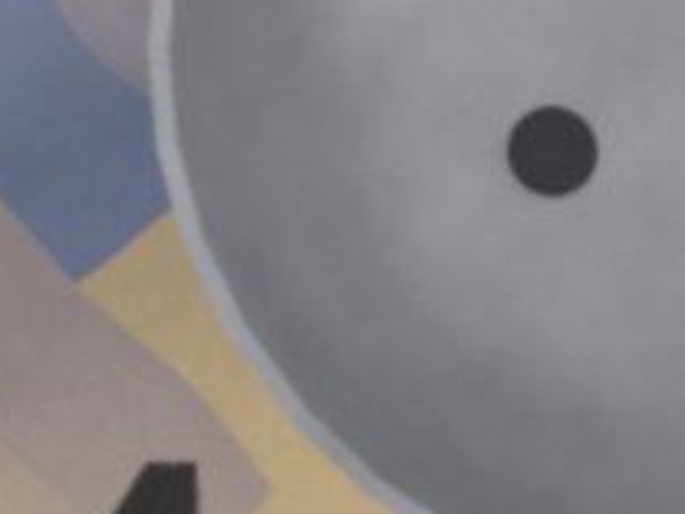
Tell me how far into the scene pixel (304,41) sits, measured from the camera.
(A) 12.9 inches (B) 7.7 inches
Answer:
(B) 7.7 inches
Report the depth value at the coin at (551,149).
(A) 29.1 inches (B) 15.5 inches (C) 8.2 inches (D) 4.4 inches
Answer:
(C) 8.2 inches
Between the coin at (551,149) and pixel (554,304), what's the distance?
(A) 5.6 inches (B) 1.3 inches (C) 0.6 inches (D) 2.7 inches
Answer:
(B) 1.3 inches
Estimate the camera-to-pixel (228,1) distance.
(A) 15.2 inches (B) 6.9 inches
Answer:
(B) 6.9 inches
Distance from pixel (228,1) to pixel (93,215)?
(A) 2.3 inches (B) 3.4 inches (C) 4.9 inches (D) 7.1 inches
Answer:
(A) 2.3 inches
